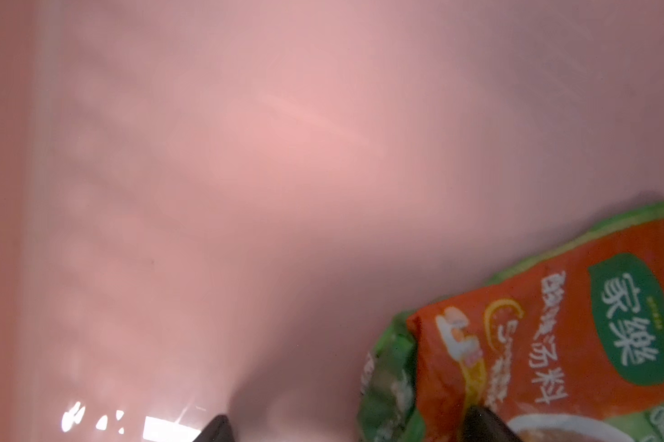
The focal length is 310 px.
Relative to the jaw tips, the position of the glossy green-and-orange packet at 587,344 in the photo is higher.
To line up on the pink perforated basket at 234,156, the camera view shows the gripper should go up.
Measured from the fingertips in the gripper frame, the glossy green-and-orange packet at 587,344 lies 7.7 centimetres to the right, 1.9 centimetres up and 1.2 centimetres forward.
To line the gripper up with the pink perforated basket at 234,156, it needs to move 3.2 centimetres to the left.
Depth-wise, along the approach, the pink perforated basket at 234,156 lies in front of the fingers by 2.7 centimetres.
